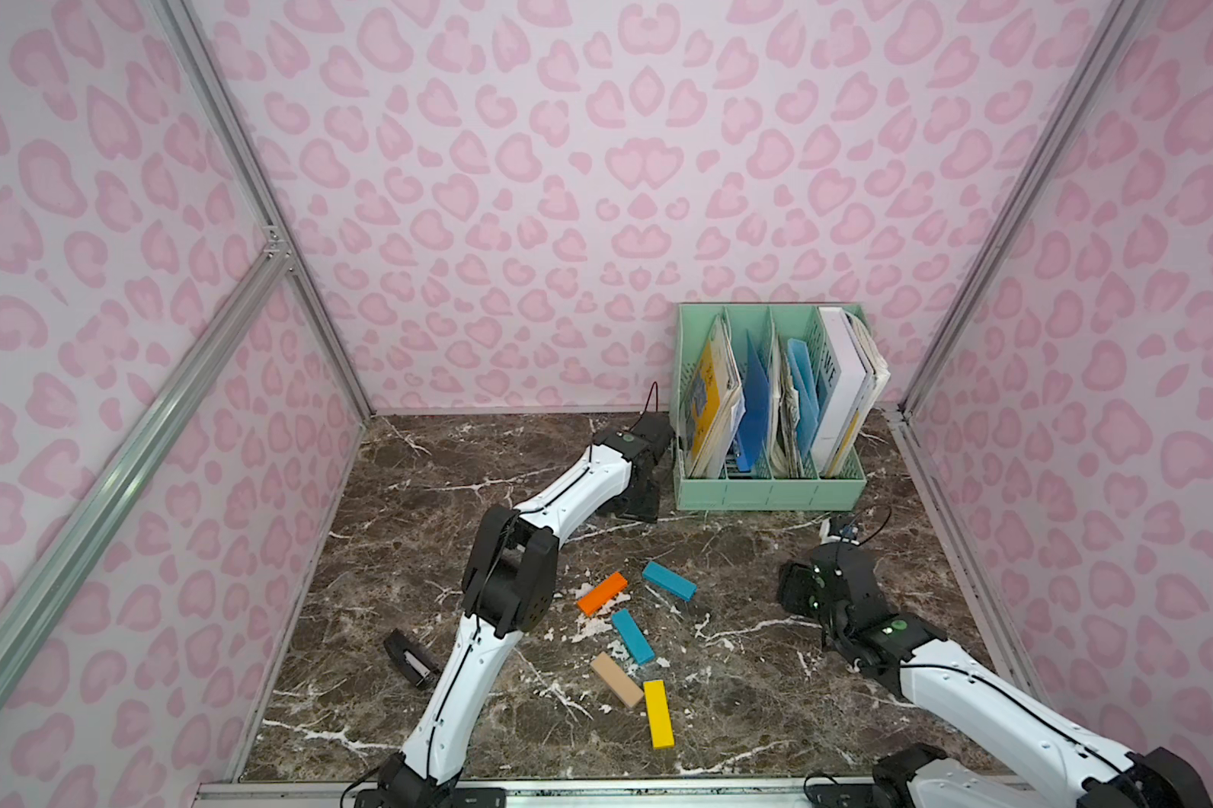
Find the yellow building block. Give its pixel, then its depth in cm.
(660, 723), 82.0 cm
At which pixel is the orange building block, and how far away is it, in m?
(603, 592), 0.960 m
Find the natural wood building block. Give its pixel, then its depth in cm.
(625, 688), 85.6 cm
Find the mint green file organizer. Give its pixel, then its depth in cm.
(778, 392), 93.4 cm
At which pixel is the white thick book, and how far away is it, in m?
(840, 395), 0.948 m
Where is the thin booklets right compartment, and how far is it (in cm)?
(872, 351), 95.1 cm
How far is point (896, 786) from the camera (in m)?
0.66
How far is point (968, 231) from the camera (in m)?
0.97
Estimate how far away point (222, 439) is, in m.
0.84
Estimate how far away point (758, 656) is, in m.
0.89
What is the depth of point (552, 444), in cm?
117.5
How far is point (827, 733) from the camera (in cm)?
82.0
